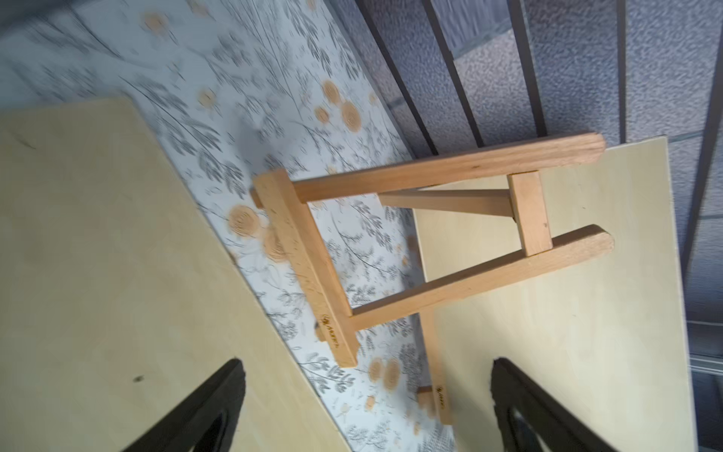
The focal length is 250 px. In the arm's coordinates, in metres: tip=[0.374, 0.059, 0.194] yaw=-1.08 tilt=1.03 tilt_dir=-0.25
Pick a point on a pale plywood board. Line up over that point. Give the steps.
Pale plywood board: pixel (126, 298)
Spot straight below the gripper: (209, 323)
Error right in the picture ≈ -0.053 m
Error up in the picture ≈ 0.020 m
Picture right, in the arm's axes = (cos(yaw), sin(yaw)) = (cos(-1.08), sin(-1.08)) = (0.471, -0.882)
Picture up, in the arm's axes = (-sin(yaw), cos(yaw)) = (0.882, 0.471)
Move = error right × picture right + error up × picture up = -0.053 × (0.471, -0.882) + 0.020 × (0.882, 0.471) = (-0.007, 0.056) m
New position = tip + move = (0.374, 0.059) + (-0.007, 0.056) = (0.367, 0.115) m
Distance to move = √((-0.007)² + 0.056²) = 0.056 m
Lined up already (within 0.02 m)? 0.056 ≥ 0.02, so no
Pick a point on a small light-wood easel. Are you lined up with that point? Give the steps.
Small light-wood easel: pixel (546, 255)
Spot straight below the gripper: (209, 323)
Error right in the picture ≈ 0.148 m
Error up in the picture ≈ 0.048 m
Picture right, in the arm's axes = (cos(yaw), sin(yaw)) = (cos(-1.08), sin(-1.08)) = (0.471, -0.882)
Picture up, in the arm's axes = (-sin(yaw), cos(yaw)) = (0.882, 0.471)
Move = error right × picture right + error up × picture up = 0.148 × (0.471, -0.882) + 0.048 × (0.882, 0.471) = (0.112, -0.108) m
New position = tip + move = (0.374, 0.059) + (0.112, -0.108) = (0.486, -0.049) m
Distance to move = √(0.112² + (-0.108)²) = 0.156 m
Lined up (within 0.02 m)? 0.156 ≥ 0.02, so no
